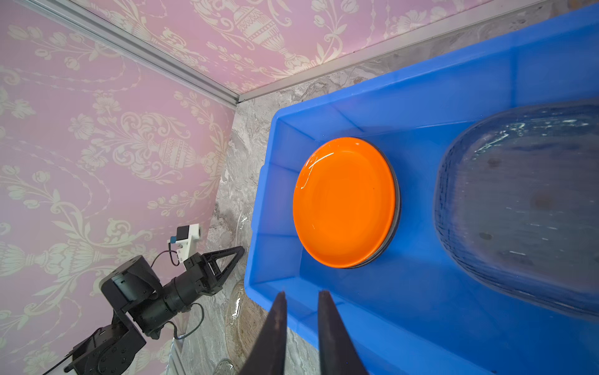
Input: Work out how far the gripper fingertips are from the blue plastic bin located at (x=427, y=322).
a. 0.357 metres
b. 0.654 metres
c. 0.195 metres
d. 1.199 metres
Output: c. 0.195 metres
Input: In a straight line, how far is the orange plate located at (x=344, y=196) from the fingertips?
a. 0.191 metres
b. 0.124 metres
Output: a. 0.191 metres
